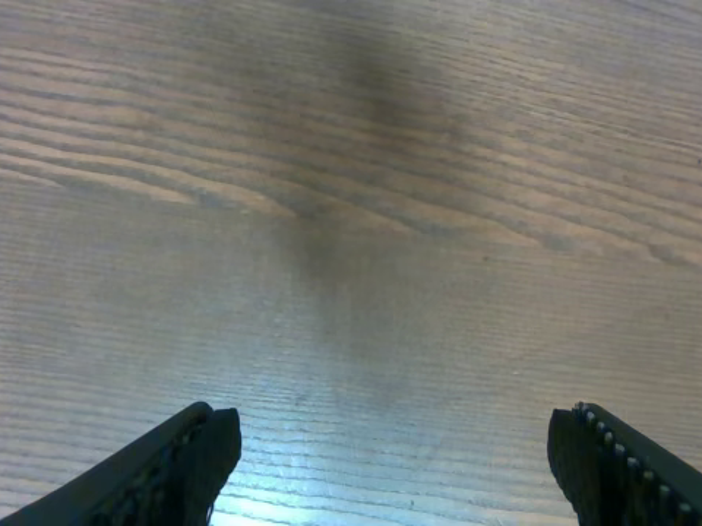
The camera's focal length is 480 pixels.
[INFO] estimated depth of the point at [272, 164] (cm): 30.4
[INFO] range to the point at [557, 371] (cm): 29.7
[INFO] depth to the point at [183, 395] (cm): 28.3
